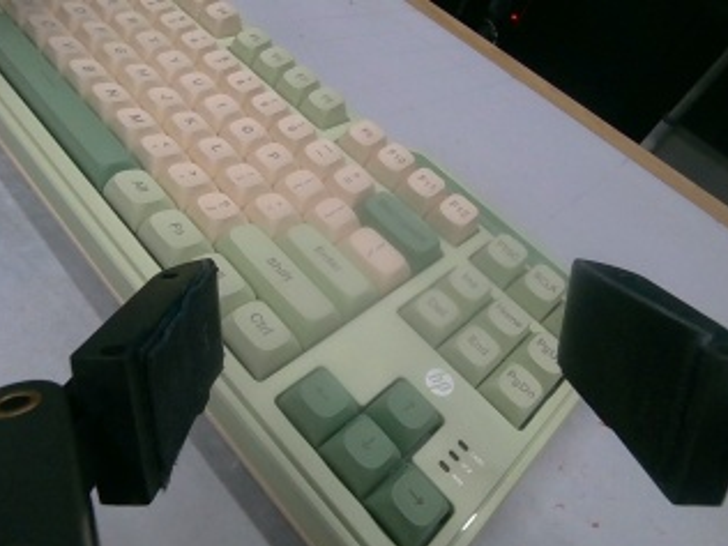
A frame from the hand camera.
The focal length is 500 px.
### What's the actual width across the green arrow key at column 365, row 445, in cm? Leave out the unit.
1.6

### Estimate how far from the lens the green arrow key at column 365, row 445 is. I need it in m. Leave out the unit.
0.140

